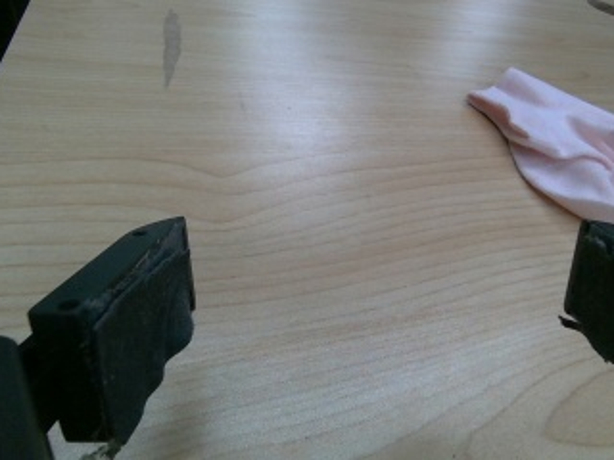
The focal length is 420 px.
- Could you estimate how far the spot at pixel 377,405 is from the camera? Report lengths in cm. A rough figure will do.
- Roughly 12 cm.
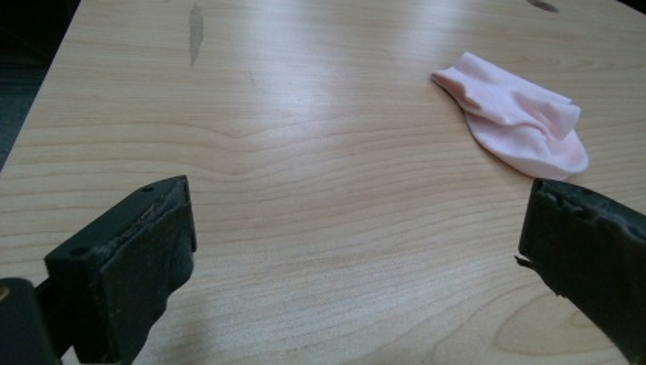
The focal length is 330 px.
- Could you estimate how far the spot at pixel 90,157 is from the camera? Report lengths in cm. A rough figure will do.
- Roughly 14 cm.
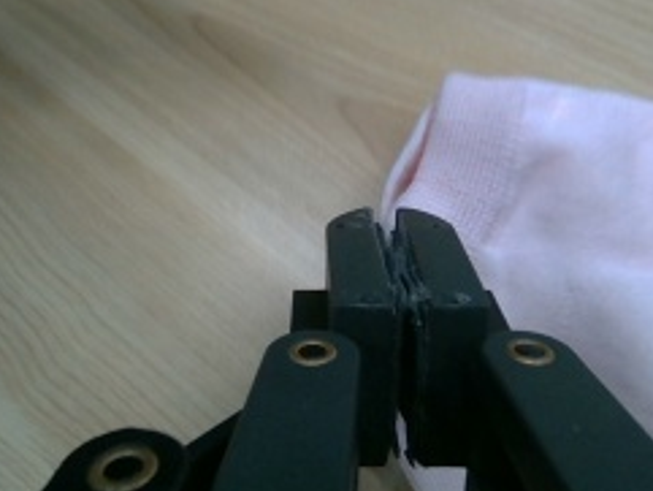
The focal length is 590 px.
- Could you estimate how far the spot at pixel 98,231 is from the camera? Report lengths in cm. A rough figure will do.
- Roughly 14 cm.
